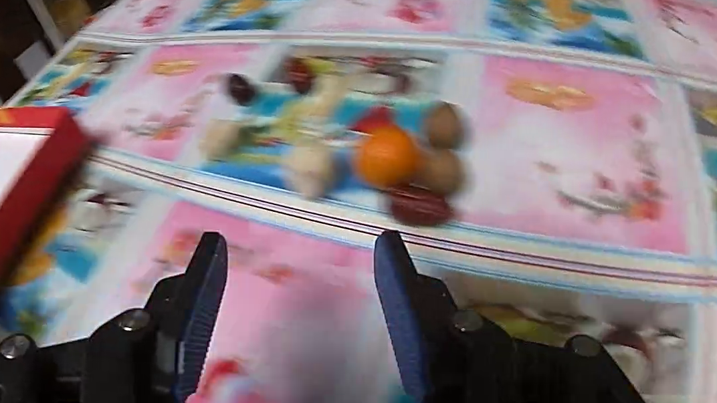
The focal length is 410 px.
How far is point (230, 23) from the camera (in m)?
0.369
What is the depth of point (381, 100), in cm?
24.0
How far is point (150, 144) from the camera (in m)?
0.271
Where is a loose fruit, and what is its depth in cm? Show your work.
Pixel: (370, 142)
Edges: (363, 137), (412, 180)
Size in the image = √((412 − 363)² + (180 − 137)²) = 65 px
Physical size ≈ 2.9 cm
Distance = focal length × physical size / size in the image = 410 × 2.9 / 65 = 18.3 cm
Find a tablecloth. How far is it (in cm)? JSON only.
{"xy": [570, 168], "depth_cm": 17.1}
